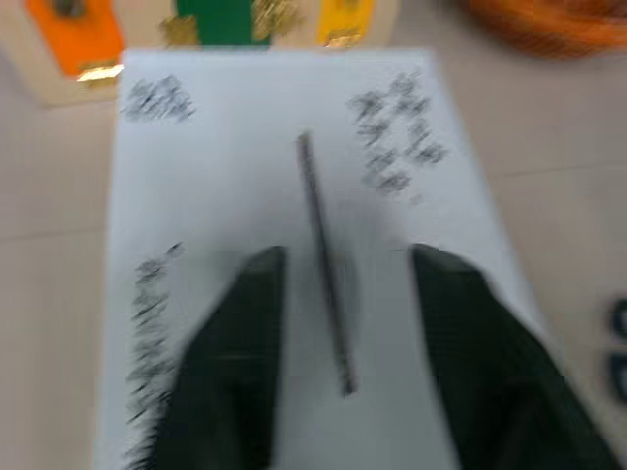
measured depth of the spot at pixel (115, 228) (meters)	0.114
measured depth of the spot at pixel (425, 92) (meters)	0.150
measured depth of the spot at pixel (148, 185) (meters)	0.122
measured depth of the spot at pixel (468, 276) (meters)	0.083
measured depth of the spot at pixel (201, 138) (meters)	0.131
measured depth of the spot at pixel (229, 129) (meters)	0.134
